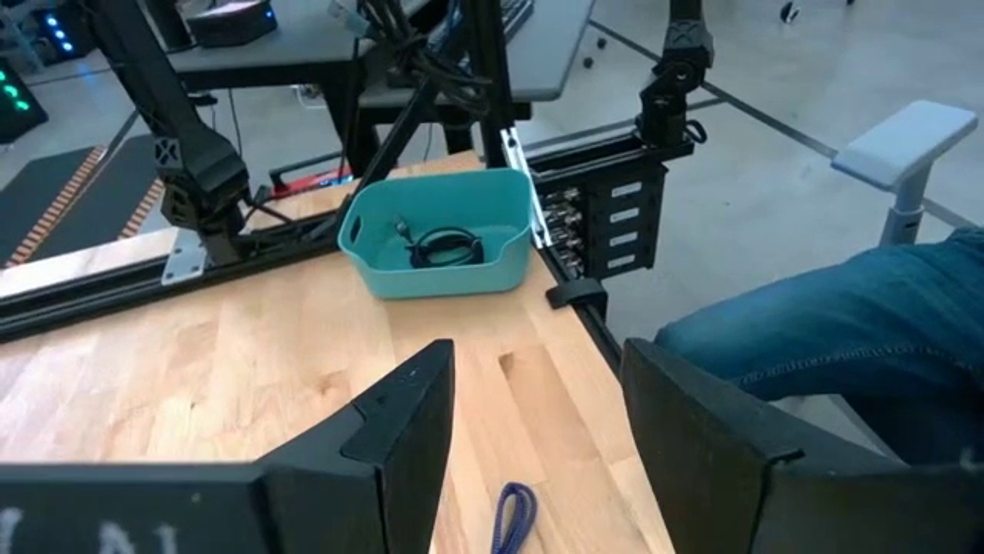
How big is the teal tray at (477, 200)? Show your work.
Actual span: about 21.6 cm
Opposite edges: (338, 242), (529, 227)
Span in pixels = sqrt((529 - 338)^2 + (242 - 227)^2) = 192 px
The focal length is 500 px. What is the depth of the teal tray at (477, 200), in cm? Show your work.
Distance from the camera = focal length * actual span / span in pixels = 500 * 21.6 / 192 = 56.2 cm
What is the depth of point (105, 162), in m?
3.062
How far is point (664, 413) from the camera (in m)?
0.087
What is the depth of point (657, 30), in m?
3.667
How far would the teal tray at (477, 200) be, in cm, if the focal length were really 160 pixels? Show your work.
Distance from the camera = focal length * actual span / span in pixels = 160 * 21.6 / 192 = 18.0 cm
